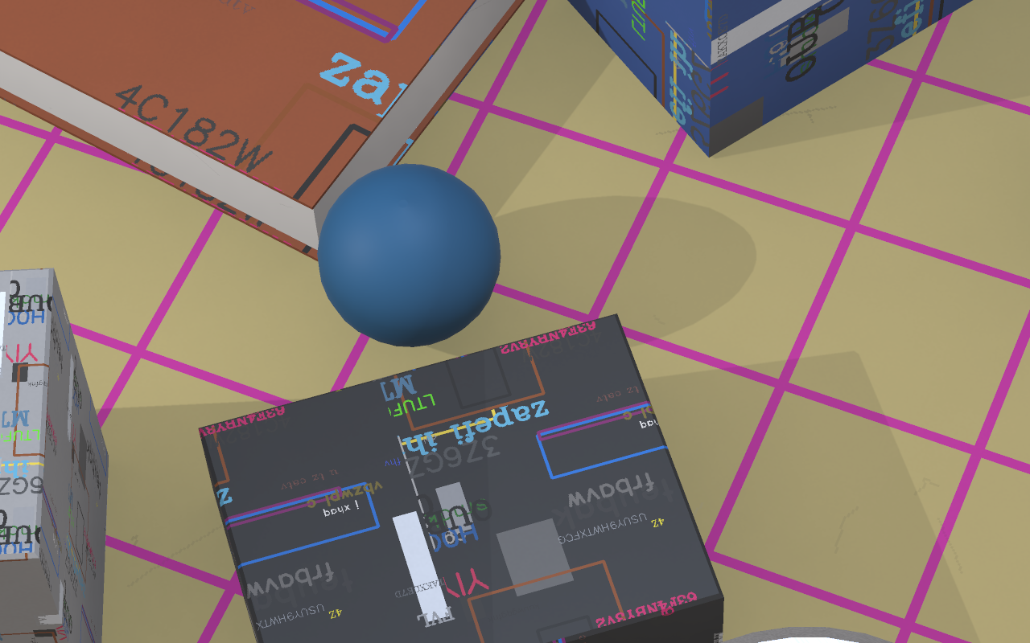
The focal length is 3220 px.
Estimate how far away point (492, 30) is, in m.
0.756
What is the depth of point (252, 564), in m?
0.651
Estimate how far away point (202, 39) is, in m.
0.731
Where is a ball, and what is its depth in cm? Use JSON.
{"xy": [409, 255], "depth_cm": 68.1}
